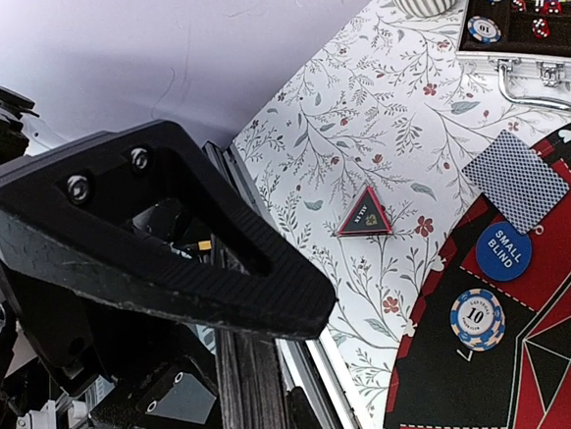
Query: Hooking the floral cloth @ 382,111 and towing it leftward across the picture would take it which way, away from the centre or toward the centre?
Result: toward the centre
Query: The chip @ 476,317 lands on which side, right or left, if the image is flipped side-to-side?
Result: left
